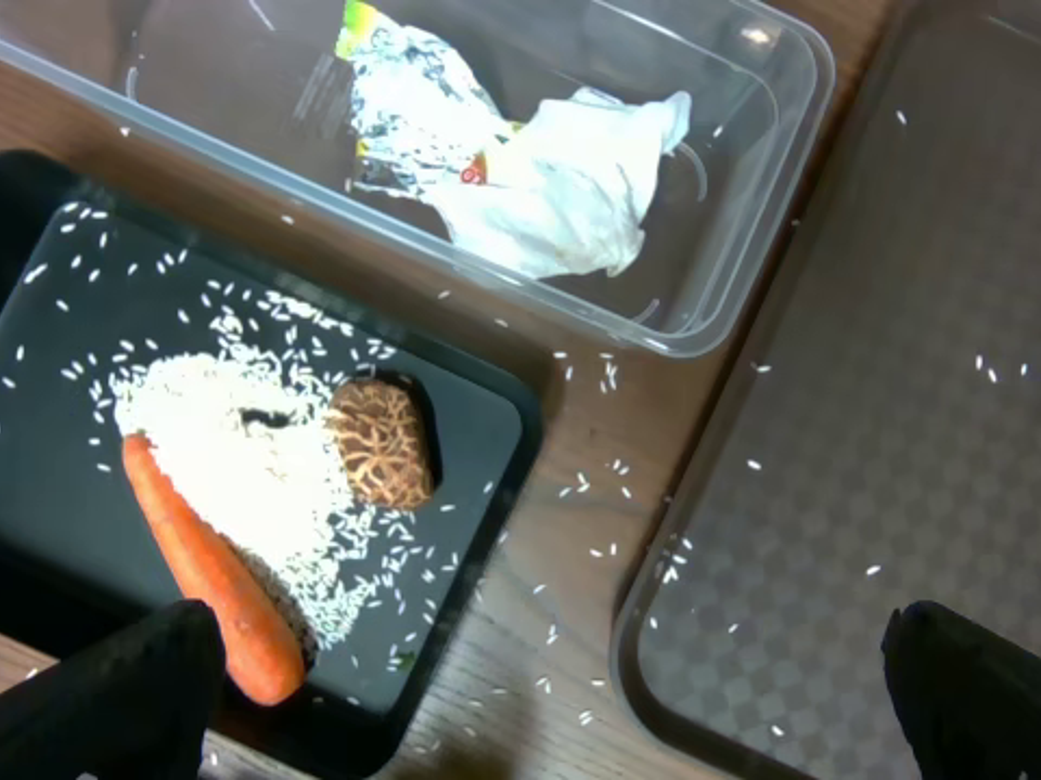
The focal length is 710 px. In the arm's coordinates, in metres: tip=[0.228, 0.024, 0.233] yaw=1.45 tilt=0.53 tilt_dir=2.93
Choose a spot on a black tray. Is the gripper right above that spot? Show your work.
Black tray: at (3, 529)
Spot straight below the gripper: (531, 496)
Gap right in the image ≈ -0.250 m
Gap up in the image ≈ -0.017 m
Image right, in the arm's axes = (cos(yaw), sin(yaw)) = (cos(1.45), sin(1.45)) = (0.121, 0.993)
Image up, in the arm's axes = (-sin(yaw), cos(yaw)) = (-0.993, 0.121)
Move = gap right * image right + gap up * image up = -0.250 * (0.121, 0.993) + (-0.017) * (-0.993, 0.121) = (-0.013, -0.250) m
Goal = tip + move = (0.228, 0.024) + (-0.013, -0.250) = (0.215, -0.226) m
Distance to move = sqrt((-0.013)^2 + (-0.250)^2) = 0.250 m
Lined up (within 0.02 m)? 0.250 >= 0.02, so no
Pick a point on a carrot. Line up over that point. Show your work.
Carrot: at (211, 573)
Spot straight below the gripper: (531, 496)
Gap right in the image ≈ -0.142 m
Gap up in the image ≈ -0.033 m
Image right, in the arm's axes = (cos(yaw), sin(yaw)) = (cos(1.45), sin(1.45)) = (0.121, 0.993)
Image up, in the arm's axes = (-sin(yaw), cos(yaw)) = (-0.993, 0.121)
Move = gap right * image right + gap up * image up = -0.142 * (0.121, 0.993) + (-0.033) * (-0.993, 0.121) = (0.016, -0.145) m
Goal = tip + move = (0.228, 0.024) + (0.016, -0.145) = (0.244, -0.121) m
Distance to move = sqrt(0.016^2 + (-0.145)^2) = 0.146 m
Lined up already (within 0.02 m)? 0.146 >= 0.02, so no
